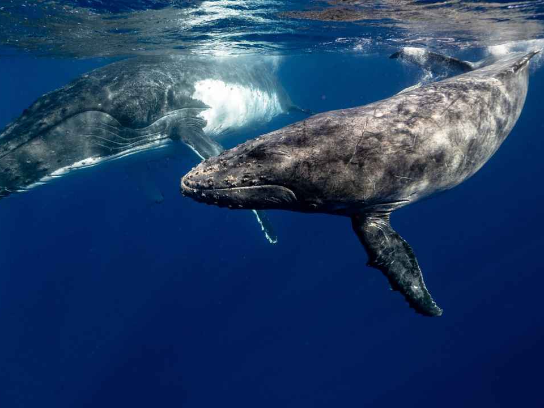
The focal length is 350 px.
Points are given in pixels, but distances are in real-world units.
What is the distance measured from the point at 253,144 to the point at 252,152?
150mm

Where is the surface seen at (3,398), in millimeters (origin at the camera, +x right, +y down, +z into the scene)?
(-19544, 14150, 23593)

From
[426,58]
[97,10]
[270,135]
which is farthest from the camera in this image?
[97,10]

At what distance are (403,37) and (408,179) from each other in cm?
2045

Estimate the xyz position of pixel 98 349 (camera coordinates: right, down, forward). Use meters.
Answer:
(-12.50, 10.45, 23.96)

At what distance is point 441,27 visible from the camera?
18.1 m

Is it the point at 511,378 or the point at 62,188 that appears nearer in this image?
the point at 62,188

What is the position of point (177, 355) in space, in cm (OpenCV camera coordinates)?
(-655, 1034, 2339)

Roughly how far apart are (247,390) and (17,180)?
74.8 ft

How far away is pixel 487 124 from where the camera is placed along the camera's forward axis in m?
4.72

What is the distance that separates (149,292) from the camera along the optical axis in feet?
85.3

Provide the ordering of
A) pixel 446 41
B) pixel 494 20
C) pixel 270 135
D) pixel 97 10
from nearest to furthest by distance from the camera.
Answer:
pixel 270 135, pixel 97 10, pixel 494 20, pixel 446 41

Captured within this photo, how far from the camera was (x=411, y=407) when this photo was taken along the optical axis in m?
27.3

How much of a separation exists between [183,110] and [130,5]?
264 inches

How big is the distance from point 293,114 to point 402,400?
74.9ft

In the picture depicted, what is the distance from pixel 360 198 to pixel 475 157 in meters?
1.96

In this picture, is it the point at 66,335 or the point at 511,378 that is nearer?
the point at 66,335

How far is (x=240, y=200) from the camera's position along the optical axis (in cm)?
331

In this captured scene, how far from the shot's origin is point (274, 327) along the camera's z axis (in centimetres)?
2530

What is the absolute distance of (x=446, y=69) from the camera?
853 centimetres

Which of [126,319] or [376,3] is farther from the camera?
[126,319]

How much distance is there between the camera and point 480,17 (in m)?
16.1

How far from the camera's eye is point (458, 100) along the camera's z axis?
14.6 ft
